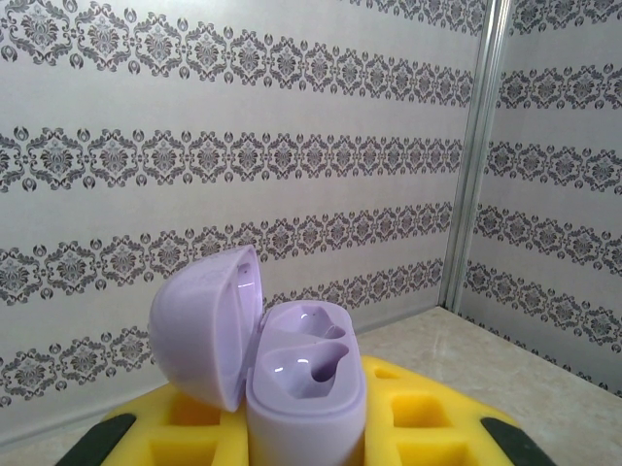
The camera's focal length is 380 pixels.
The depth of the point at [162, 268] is 21.2 inches.
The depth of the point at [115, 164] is 18.5 inches.
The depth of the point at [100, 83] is 17.3 inches.
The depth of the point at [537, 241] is 29.2 inches.
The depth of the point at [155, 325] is 2.4 inches.
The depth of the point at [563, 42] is 26.2 inches.
